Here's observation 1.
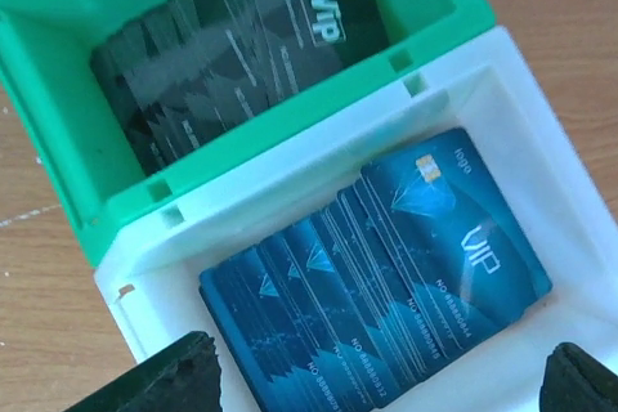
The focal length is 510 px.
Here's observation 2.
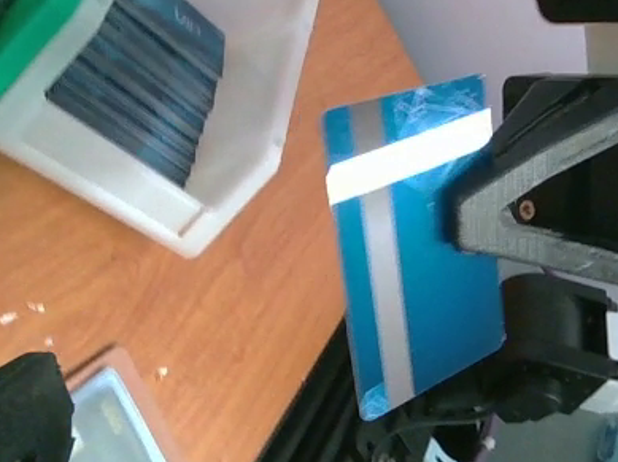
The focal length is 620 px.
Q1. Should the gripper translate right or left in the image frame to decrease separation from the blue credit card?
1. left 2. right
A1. 2. right

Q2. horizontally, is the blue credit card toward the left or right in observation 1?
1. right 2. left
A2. 1. right

